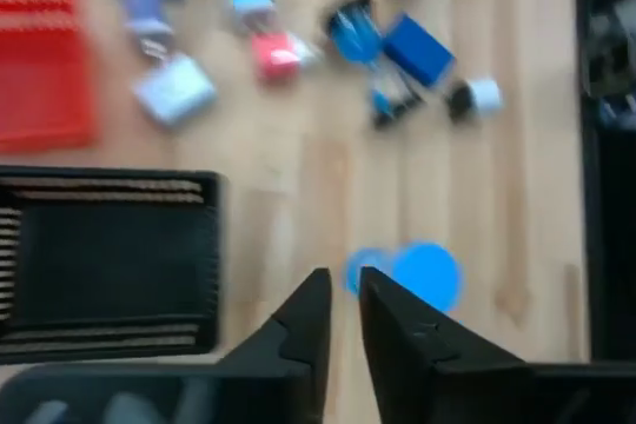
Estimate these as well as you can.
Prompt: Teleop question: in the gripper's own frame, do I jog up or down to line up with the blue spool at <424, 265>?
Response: down

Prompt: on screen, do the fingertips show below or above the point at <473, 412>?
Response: above

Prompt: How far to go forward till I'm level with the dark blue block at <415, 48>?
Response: 26.2 centimetres

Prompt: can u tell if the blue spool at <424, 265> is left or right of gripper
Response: right

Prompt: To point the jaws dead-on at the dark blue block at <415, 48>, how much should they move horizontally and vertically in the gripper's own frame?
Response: right: 7.8 centimetres, then up: 7.9 centimetres

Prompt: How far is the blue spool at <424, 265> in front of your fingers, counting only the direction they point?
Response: 9.9 centimetres

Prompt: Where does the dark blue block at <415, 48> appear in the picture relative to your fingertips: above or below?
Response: above

